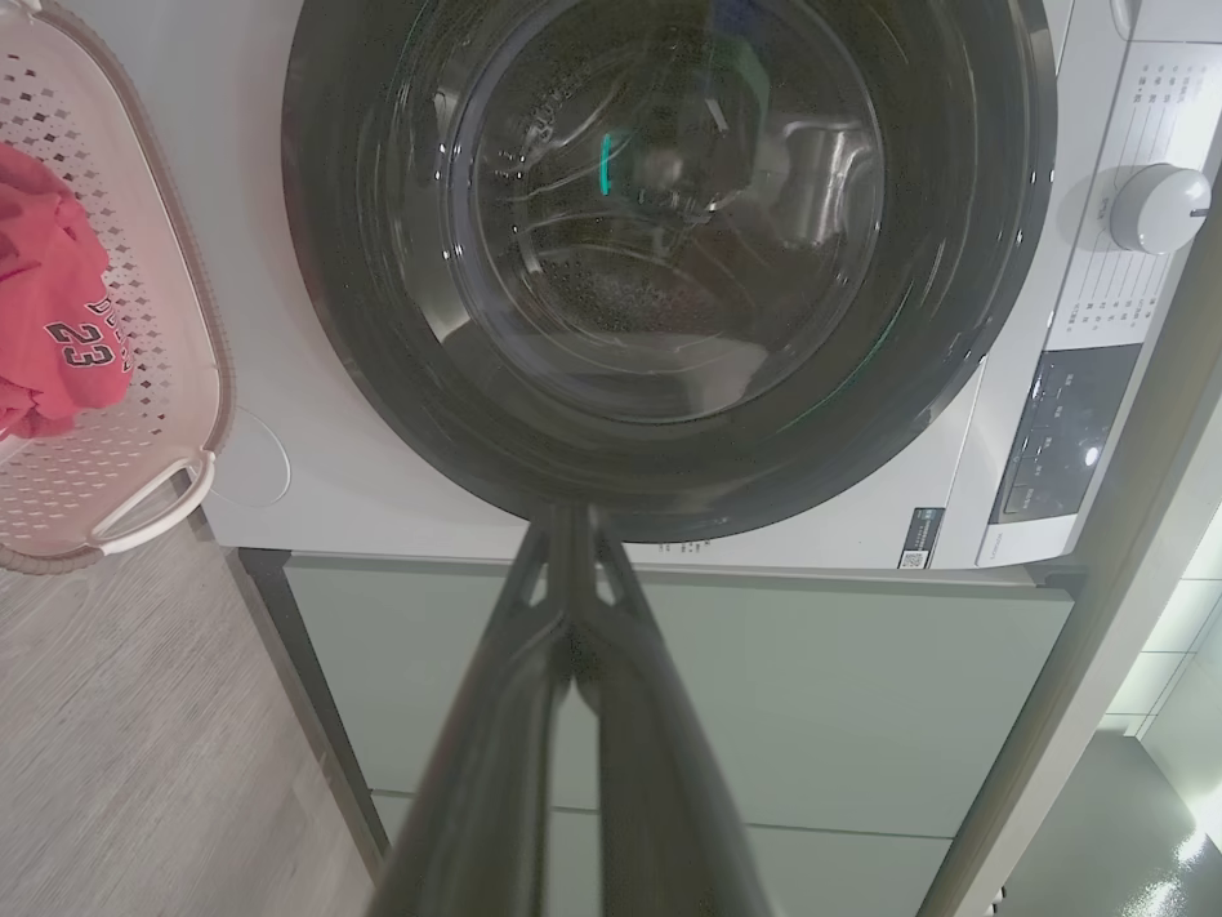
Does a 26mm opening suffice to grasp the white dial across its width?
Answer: no
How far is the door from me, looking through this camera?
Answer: 482mm
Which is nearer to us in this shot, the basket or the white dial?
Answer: the white dial
